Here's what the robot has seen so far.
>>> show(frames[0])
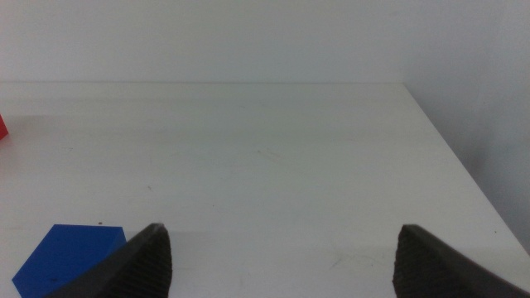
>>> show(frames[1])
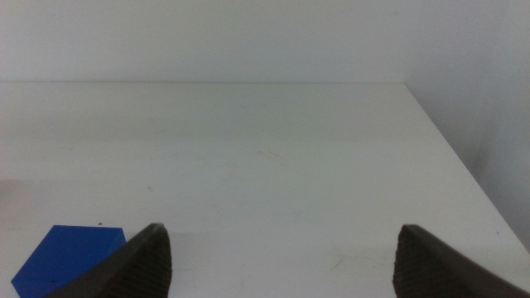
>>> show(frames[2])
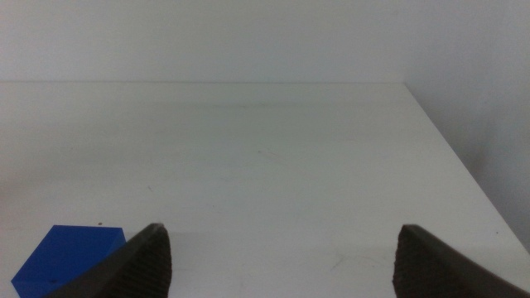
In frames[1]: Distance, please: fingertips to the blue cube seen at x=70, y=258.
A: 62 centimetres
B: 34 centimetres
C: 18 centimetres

C

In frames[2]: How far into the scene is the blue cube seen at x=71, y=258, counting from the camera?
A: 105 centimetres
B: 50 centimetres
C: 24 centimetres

C

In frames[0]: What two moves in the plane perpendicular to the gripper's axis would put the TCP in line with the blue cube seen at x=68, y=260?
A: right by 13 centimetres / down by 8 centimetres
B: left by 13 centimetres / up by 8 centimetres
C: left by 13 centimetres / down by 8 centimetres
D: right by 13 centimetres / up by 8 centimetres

C

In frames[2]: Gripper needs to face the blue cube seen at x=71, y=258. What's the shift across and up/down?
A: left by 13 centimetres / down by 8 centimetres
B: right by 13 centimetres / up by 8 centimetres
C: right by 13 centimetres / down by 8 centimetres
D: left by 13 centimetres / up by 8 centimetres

A

